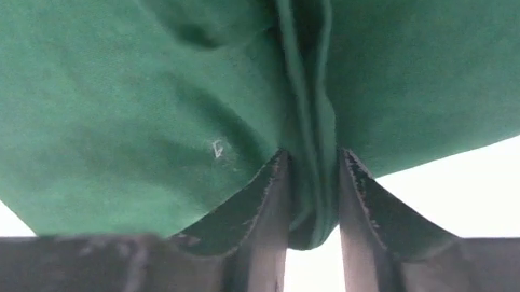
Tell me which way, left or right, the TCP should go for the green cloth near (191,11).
Left.
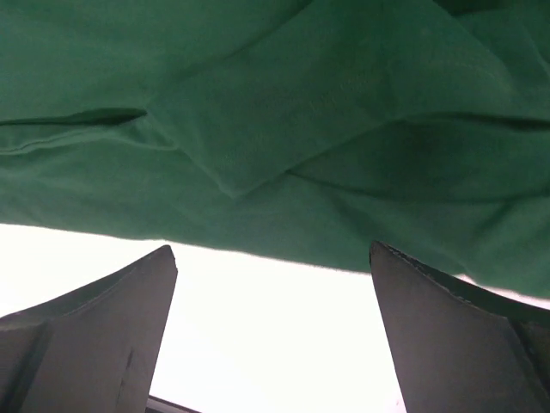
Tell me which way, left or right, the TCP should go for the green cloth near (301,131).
Right.
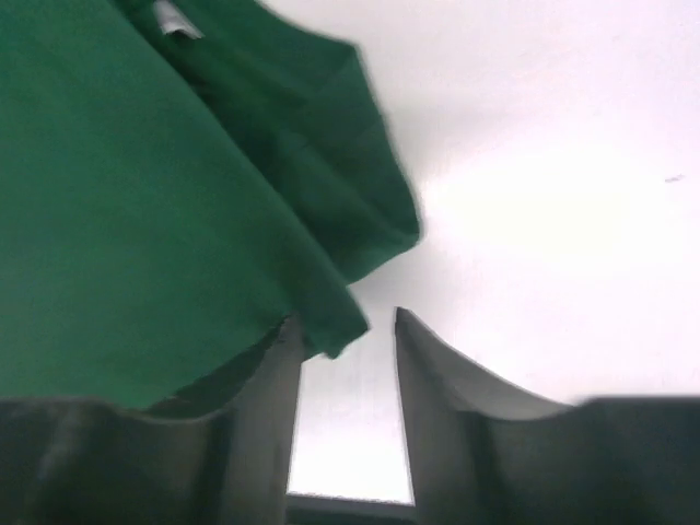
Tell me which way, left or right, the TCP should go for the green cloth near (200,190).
Left.
